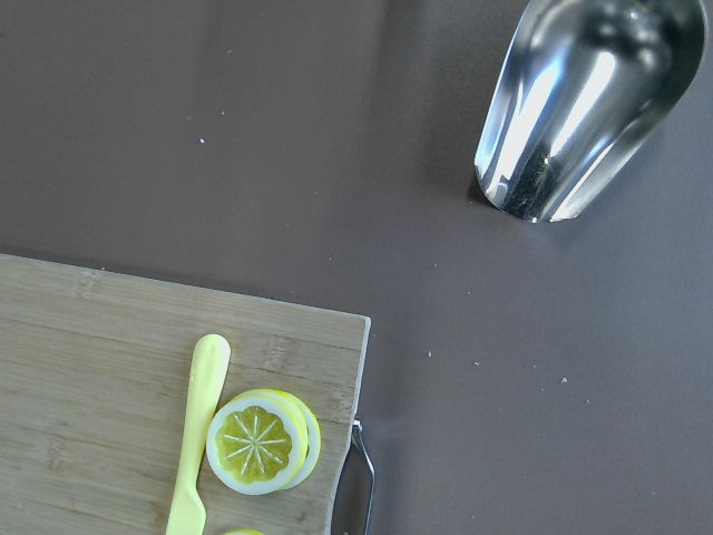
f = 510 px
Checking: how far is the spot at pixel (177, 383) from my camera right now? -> Close to 322 millimeters.
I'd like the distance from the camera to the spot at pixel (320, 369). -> 311 millimeters.
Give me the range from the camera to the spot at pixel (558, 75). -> I'd estimate 293 millimeters.
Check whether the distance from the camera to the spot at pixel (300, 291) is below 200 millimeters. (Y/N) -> N
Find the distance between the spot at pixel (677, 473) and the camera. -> The spot at pixel (677, 473) sits about 296 millimeters away.
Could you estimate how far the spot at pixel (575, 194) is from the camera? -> Maybe 297 millimeters.
